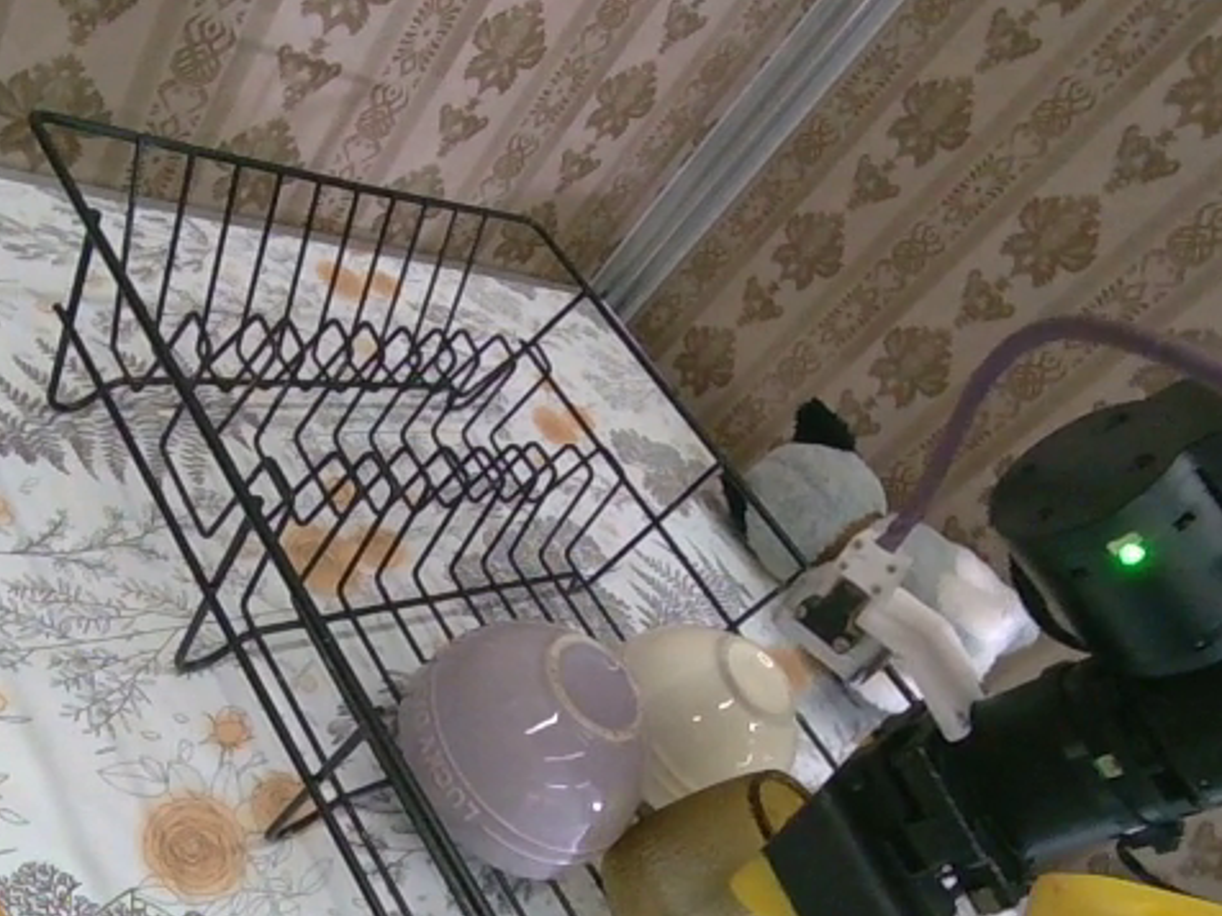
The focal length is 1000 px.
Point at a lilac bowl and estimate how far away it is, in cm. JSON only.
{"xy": [519, 722], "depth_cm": 39.6}
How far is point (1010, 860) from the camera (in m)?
0.323
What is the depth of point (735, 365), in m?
0.933
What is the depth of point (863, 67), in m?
0.832
